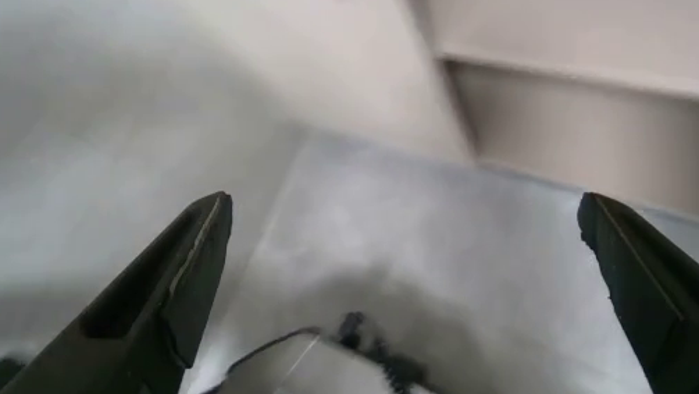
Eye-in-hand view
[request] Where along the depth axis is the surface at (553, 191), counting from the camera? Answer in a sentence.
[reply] The camera is separated from the surface at (553, 191) by 76.8 cm.
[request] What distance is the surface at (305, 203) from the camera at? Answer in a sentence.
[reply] The surface at (305, 203) sits 97.6 cm from the camera.
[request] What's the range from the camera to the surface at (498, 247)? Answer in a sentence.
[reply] In camera coordinates, the surface at (498, 247) has a depth of 77.8 cm.
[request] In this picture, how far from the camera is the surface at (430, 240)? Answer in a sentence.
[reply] In this image, the depth of the surface at (430, 240) is roughly 83.5 cm.
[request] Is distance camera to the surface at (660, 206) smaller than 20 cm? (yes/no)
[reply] No.
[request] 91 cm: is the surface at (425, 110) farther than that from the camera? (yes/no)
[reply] No.
